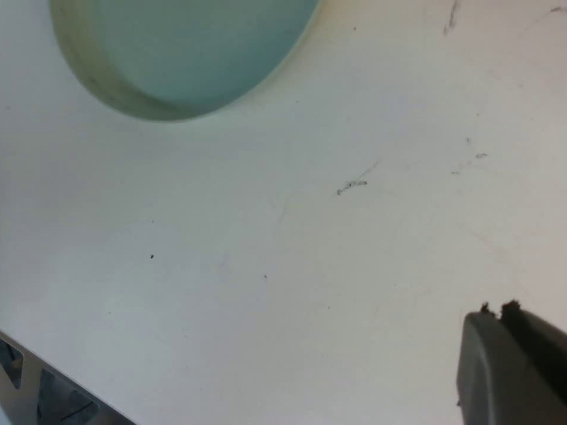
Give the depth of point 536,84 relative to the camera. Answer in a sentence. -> The camera sees point 536,84 at a depth of 242 mm.
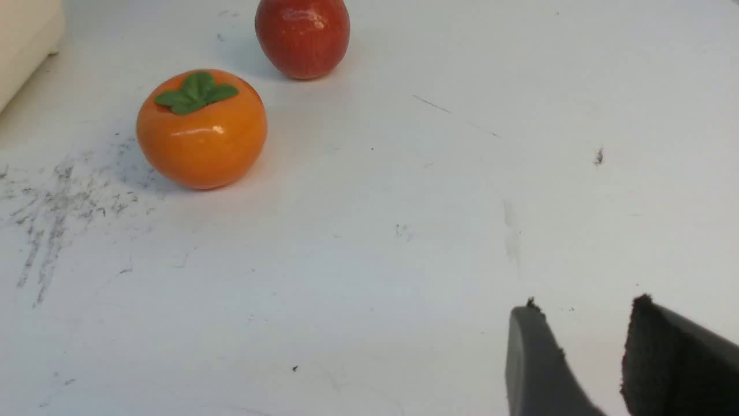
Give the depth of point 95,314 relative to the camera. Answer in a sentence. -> The camera sees point 95,314 at a depth of 282 mm.
